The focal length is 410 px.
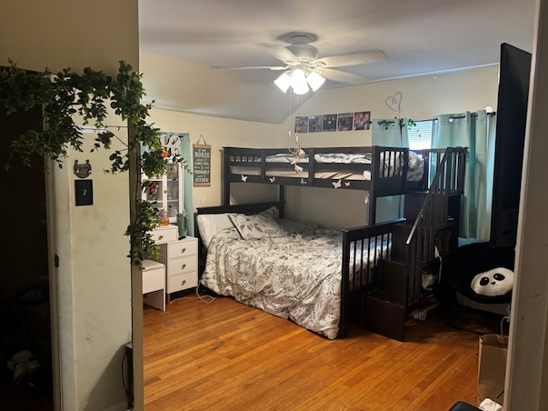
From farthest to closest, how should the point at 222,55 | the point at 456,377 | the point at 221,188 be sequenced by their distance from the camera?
the point at 221,188, the point at 222,55, the point at 456,377

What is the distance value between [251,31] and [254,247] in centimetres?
221

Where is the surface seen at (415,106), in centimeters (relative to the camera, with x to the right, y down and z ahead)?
(154, -107, 448)

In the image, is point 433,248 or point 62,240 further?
point 433,248

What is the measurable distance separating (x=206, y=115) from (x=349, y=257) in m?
2.48

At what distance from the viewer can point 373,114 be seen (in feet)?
15.8

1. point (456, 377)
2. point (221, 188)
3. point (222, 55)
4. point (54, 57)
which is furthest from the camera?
point (221, 188)

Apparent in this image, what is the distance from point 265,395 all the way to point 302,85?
2.17 metres

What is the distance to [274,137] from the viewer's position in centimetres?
578

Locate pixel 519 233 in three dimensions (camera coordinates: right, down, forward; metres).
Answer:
(0.31, 0.03, 0.52)

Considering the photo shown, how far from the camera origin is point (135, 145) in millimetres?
1592

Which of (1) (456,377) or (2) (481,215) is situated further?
(2) (481,215)

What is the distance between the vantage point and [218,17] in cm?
262

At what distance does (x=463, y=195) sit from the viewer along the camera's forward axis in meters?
4.06

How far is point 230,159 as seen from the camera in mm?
5032

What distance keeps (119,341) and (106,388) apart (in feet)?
0.60

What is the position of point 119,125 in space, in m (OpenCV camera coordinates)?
(-0.58, -0.30, 1.54)

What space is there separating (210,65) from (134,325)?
9.75ft

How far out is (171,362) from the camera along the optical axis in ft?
9.78

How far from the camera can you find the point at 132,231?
5.32ft

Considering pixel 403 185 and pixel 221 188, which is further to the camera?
pixel 221 188

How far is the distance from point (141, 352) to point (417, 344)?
96.0 inches

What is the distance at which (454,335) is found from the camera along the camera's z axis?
3.52 metres
